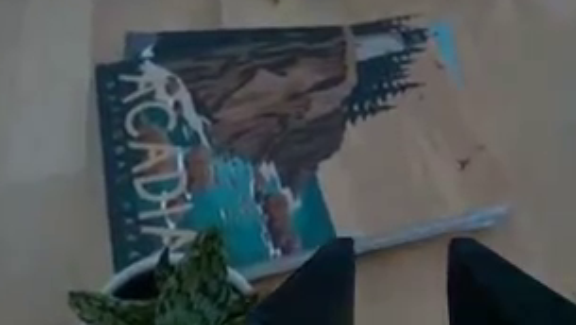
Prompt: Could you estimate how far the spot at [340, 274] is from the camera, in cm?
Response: It's roughly 8.9 cm from the lens.

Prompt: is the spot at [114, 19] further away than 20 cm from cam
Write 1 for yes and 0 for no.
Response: 1

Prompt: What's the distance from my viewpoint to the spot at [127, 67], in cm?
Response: Somewhere near 39.9 cm.

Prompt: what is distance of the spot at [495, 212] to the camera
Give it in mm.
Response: The spot at [495, 212] sits about 351 mm away.

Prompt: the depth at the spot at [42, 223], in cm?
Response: Estimated at 34.7 cm.

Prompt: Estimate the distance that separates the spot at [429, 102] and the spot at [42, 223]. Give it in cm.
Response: Around 24.0 cm.

